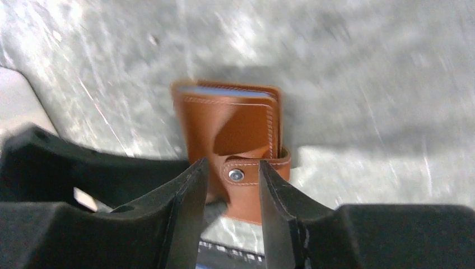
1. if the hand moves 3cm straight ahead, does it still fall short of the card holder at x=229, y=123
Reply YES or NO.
NO
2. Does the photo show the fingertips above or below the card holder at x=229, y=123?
below
